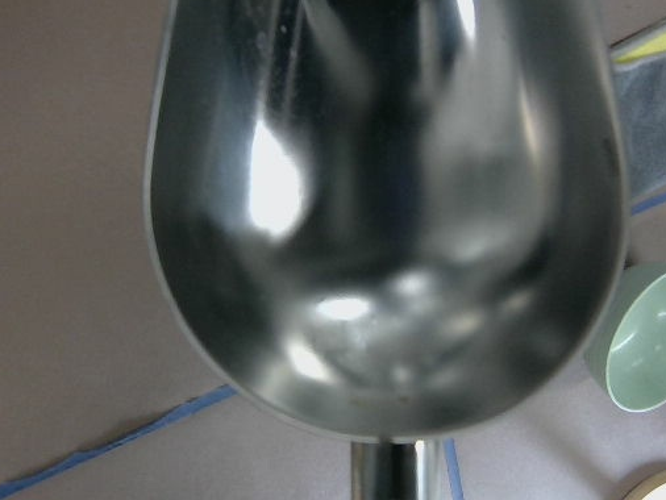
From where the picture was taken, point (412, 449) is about 0.111 m away.
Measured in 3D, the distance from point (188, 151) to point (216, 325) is 0.036 m.
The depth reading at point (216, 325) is 0.116 m.
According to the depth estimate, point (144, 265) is 0.358 m from the camera.
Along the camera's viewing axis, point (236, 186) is 0.124 m out.
